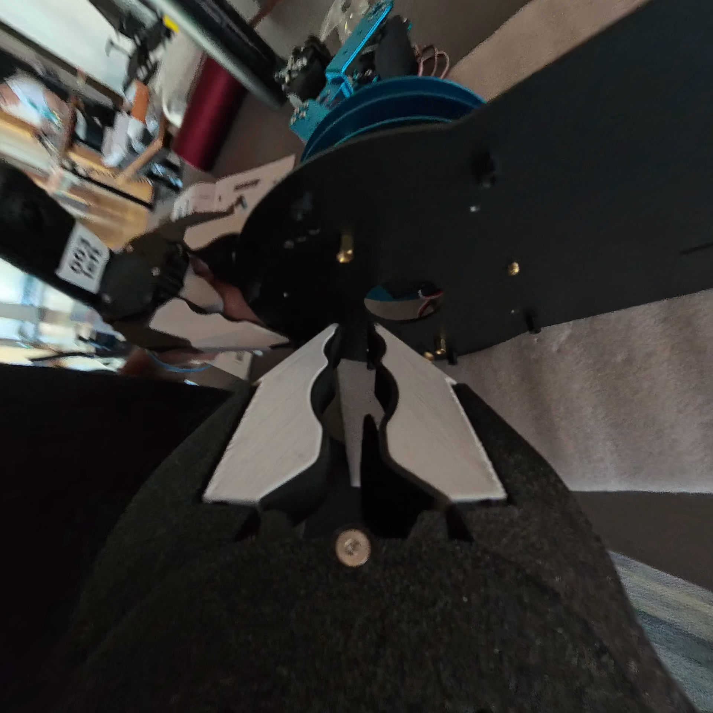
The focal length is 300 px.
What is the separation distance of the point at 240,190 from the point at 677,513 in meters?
0.541

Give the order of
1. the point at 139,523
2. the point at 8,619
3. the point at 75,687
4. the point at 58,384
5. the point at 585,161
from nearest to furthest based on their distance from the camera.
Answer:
the point at 75,687 < the point at 139,523 < the point at 585,161 < the point at 8,619 < the point at 58,384

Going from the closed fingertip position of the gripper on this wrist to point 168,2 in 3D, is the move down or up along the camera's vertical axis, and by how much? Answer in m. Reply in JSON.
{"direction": "up", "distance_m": 0.337}

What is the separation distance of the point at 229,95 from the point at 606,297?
0.578 metres

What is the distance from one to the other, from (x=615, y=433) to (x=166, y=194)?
4805 millimetres

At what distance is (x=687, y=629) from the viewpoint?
810mm

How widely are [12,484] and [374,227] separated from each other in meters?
0.238

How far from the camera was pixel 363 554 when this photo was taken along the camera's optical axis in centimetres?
5.1

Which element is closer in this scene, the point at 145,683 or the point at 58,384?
the point at 145,683

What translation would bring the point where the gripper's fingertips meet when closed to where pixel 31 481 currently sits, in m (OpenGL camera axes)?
(-0.187, -0.087, -0.020)

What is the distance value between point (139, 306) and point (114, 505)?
0.419 feet

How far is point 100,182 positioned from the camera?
12.152 feet

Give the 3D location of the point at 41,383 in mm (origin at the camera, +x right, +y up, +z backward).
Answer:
(-242, -20, -230)

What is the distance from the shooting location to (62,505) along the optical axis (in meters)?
0.172

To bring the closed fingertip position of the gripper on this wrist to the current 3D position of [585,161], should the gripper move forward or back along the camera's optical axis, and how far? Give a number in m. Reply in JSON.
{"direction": "back", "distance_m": 0.068}

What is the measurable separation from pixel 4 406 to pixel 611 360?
374 mm

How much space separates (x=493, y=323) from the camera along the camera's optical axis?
6.62 inches

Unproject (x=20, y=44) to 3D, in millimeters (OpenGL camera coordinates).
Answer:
(-5003, 4655, -4461)

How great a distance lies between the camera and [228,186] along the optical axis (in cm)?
46.5

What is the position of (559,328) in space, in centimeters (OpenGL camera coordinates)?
(11.6, 1.6, -17.1)

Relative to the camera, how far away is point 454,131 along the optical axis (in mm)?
78

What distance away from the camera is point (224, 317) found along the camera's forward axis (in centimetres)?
18.2

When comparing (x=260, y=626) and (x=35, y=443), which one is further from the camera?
(x=35, y=443)

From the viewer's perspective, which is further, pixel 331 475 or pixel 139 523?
pixel 331 475

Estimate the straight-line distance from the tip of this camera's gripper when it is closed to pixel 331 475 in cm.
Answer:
16.5

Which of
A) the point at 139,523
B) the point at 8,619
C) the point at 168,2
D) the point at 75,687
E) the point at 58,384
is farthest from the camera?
the point at 168,2

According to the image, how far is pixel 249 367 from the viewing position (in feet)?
1.228
